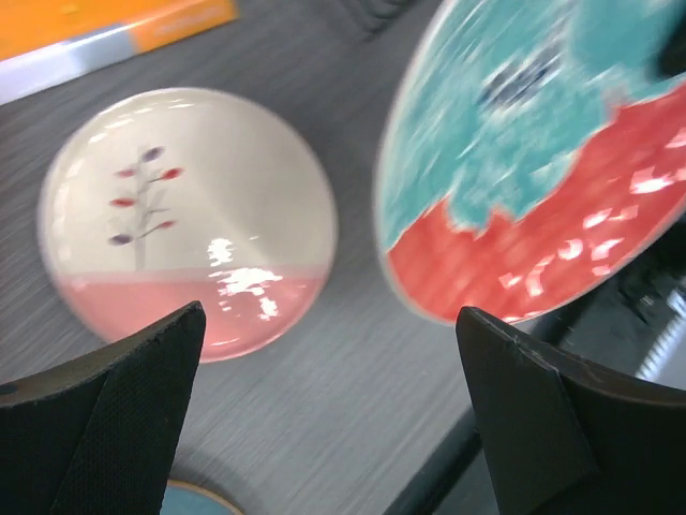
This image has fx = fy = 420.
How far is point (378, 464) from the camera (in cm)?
36.6
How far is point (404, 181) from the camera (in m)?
0.17
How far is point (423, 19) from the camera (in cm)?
41.7
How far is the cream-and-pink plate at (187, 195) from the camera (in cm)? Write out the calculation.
Physical size ≈ 21.5 cm
Edges: (43, 191), (333, 251)
Apparent size = sqrt((333 - 43)^2 + (251 - 191)^2) = 296 px
Distance = focal length * physical size / apparent size = 420 * 21.5 / 296 = 30.5 cm
